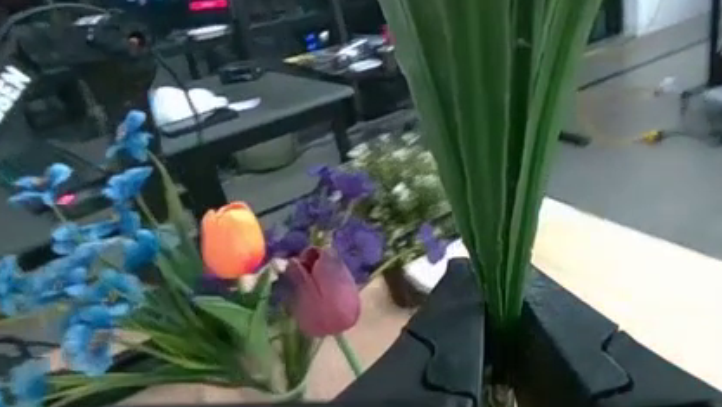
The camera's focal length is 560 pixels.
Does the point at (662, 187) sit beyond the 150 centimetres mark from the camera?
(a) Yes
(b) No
a

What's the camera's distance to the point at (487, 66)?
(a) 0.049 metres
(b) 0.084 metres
b

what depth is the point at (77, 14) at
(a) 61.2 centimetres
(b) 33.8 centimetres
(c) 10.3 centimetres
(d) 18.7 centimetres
a

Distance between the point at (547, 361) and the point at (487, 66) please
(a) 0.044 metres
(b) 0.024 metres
a

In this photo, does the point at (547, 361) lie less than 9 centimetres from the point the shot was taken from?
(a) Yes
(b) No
a

